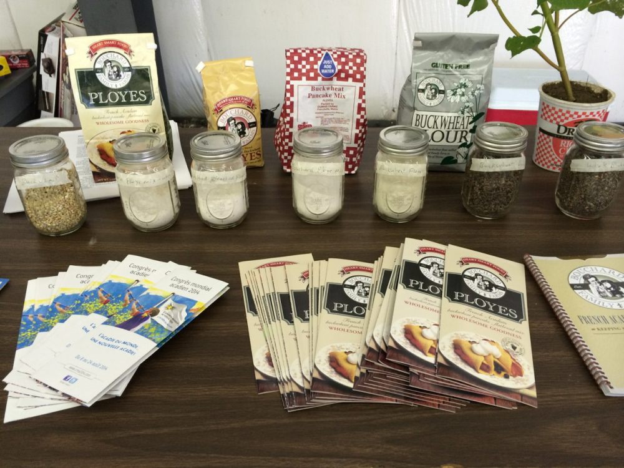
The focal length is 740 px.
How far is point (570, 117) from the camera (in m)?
1.039
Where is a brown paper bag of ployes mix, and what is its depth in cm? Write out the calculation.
Location: (115, 93)
Opposite edges: (112, 34), (113, 178)
Apparent size = sqrt((113 - 112)**2 + (178 - 34)**2) = 144 px
Actual size ~ 19.2 cm
Distance from the camera = focal length * actual size / apparent size = 740 * 19.2 / 144 = 98.7 cm
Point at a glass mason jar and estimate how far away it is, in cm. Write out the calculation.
Location: (48, 185)
Opposite edges: (30, 137), (66, 233)
Apparent size = sqrt((66 - 30)**2 + (233 - 137)**2) = 103 px
Actual size ~ 12.9 cm
Distance from the camera = focal length * actual size / apparent size = 740 * 12.9 / 103 = 92.7 cm
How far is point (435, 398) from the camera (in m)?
0.749
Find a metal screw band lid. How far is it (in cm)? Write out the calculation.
Location: (37, 151)
Opposite edges: (10, 154), (66, 146)
Apparent size = sqrt((66 - 10)**2 + (154 - 146)**2) = 57 px
Actual size ~ 7.0 cm
Distance from the camera = focal length * actual size / apparent size = 740 * 7.0 / 57 = 90.9 cm
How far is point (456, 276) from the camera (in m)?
0.858
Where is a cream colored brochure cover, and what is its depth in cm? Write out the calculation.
Location: (486, 326)
Opposite edges: (467, 249), (502, 397)
Apparent size = sqrt((502 - 467)**2 + (397 - 249)**2) = 152 px
Actual size ~ 16.5 cm
Distance from the camera = focal length * actual size / apparent size = 740 * 16.5 / 152 = 80.3 cm
